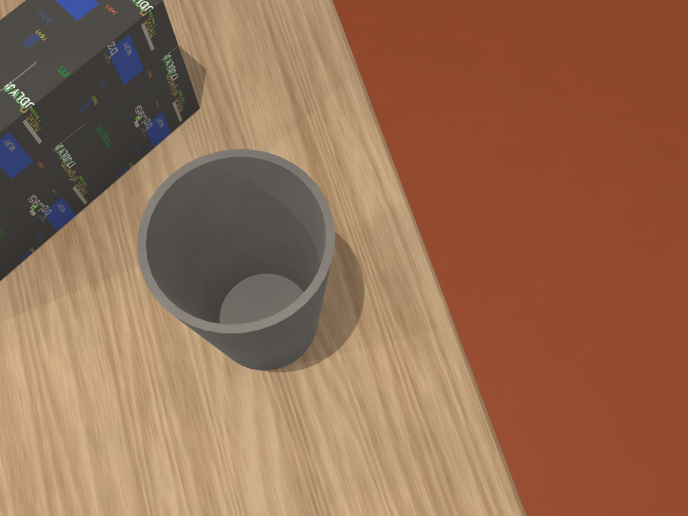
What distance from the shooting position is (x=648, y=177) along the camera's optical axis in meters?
1.411

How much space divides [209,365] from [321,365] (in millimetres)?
49

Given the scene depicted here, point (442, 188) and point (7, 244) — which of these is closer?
point (7, 244)

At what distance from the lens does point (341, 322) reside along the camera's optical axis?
37.6 centimetres

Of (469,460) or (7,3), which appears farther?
(7,3)

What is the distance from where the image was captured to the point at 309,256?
1.095ft

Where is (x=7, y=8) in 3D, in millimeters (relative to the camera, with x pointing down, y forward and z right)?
(-129, 436, -175)

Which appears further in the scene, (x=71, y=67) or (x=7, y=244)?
(x=7, y=244)

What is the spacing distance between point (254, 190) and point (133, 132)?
0.325ft

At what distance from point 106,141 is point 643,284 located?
44.88 inches

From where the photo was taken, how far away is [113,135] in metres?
0.373

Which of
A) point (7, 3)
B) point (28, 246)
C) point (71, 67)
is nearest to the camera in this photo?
point (71, 67)

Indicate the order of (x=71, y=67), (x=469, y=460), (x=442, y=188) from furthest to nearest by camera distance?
(x=442, y=188) > (x=469, y=460) > (x=71, y=67)

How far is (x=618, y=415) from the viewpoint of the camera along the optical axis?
50.21 inches

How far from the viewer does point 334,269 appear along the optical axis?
38.4 cm

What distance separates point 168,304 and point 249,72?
18.2cm

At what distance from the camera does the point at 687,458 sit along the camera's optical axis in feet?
4.108

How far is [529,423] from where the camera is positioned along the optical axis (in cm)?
127.3

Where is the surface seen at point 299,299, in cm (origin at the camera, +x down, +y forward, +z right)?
(1.4, 27.5, -1.5)

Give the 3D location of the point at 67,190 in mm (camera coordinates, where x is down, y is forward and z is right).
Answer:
(-30, 376, -123)

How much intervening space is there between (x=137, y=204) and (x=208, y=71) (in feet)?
0.258

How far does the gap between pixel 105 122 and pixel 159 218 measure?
3.59 inches

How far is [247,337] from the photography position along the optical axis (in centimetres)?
28.0
